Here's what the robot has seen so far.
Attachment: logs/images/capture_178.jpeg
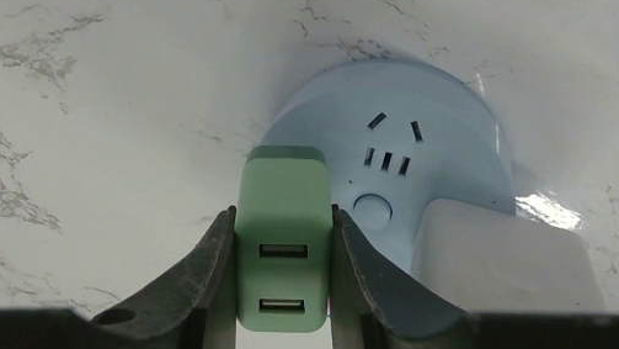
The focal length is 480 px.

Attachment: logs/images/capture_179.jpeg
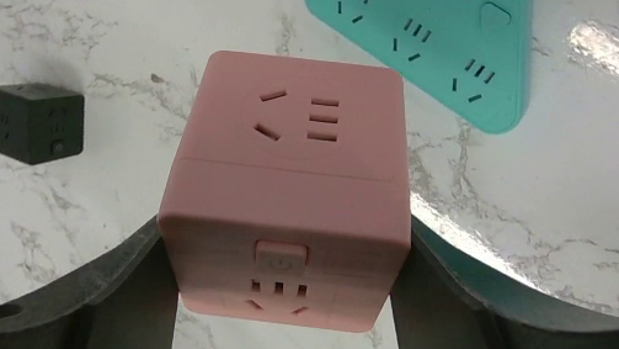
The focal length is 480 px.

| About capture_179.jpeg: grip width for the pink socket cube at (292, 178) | 57 millimeters |
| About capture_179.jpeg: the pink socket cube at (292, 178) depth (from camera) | 114 millimeters |
